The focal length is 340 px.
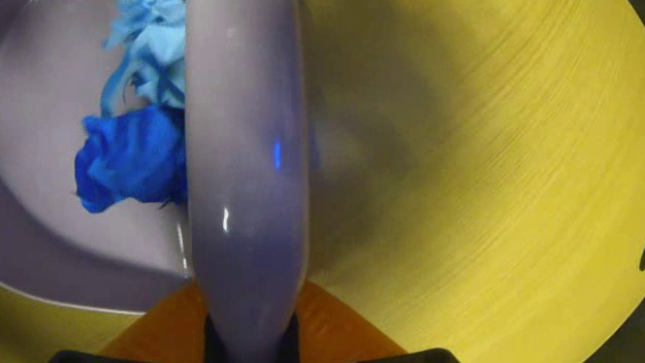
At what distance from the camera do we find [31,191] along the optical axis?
127 mm

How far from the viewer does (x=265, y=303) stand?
98 millimetres

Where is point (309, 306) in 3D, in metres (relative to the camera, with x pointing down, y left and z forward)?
(0.052, 0.003, 0.114)

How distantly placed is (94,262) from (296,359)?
12.0 centimetres

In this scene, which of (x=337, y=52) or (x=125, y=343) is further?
(x=337, y=52)

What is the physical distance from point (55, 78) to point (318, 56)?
0.434 feet

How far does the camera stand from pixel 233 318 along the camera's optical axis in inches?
3.78

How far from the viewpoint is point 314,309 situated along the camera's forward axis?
4.44 inches

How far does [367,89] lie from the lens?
0.144 meters

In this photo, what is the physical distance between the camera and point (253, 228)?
0.093m

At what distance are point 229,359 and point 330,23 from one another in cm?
16.0

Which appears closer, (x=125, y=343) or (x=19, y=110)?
(x=125, y=343)

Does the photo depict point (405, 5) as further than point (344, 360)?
Yes

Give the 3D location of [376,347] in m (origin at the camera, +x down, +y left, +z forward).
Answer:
(0.059, -0.020, 0.092)

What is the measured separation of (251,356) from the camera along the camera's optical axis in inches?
3.91

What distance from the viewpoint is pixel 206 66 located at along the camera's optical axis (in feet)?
0.292

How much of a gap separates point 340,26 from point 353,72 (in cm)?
2.5

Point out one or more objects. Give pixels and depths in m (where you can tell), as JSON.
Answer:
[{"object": "light blue wad", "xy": [149, 41]}, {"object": "dustpan", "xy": [14, 113], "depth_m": 0.117}]
